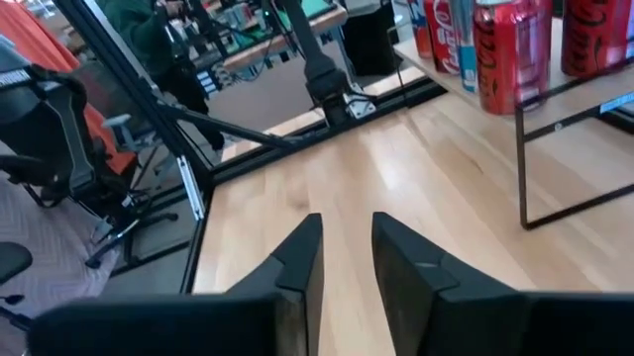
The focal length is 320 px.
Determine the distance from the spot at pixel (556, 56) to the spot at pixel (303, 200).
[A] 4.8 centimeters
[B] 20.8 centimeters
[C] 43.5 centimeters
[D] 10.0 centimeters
[C]

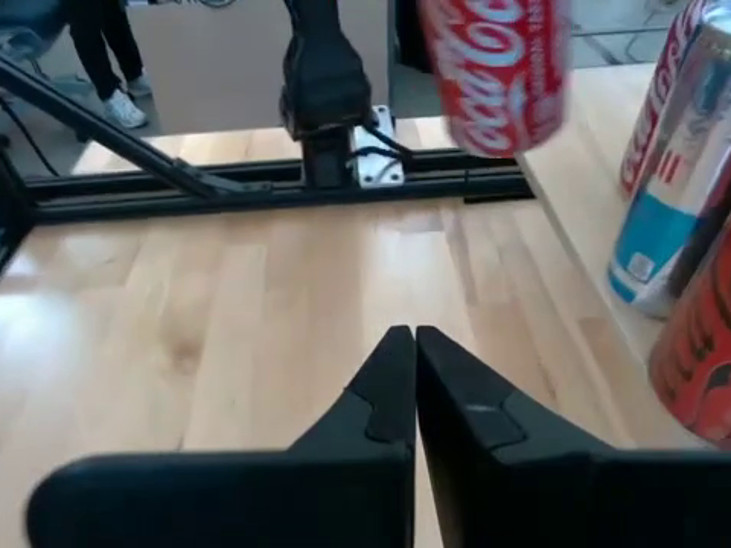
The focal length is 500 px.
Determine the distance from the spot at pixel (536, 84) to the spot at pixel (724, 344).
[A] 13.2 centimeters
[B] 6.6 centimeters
[A]

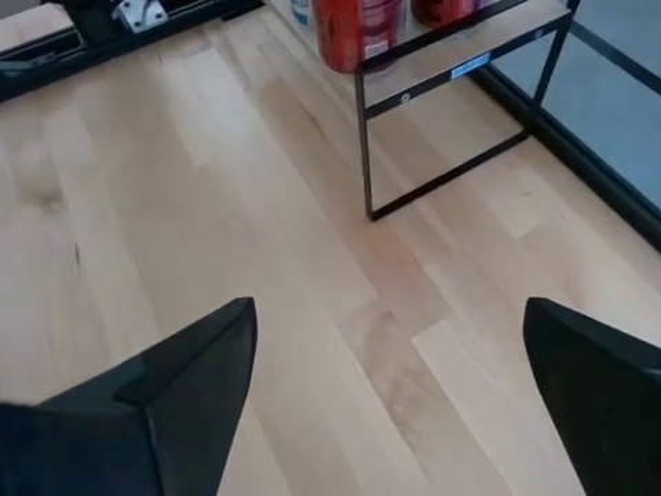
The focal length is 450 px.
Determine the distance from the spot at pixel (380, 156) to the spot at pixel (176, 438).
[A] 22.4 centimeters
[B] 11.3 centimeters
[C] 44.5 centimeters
[C]

